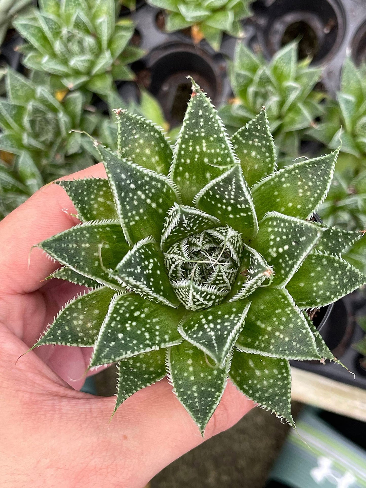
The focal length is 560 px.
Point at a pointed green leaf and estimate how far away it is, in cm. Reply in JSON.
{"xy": [199, 148], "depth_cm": 15.2}
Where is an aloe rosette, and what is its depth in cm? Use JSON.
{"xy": [274, 93], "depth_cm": 22.6}
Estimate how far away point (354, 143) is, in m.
0.223
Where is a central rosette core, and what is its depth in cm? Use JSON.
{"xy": [204, 266], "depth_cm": 15.6}
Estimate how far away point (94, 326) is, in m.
0.160
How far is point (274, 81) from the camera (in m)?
0.225
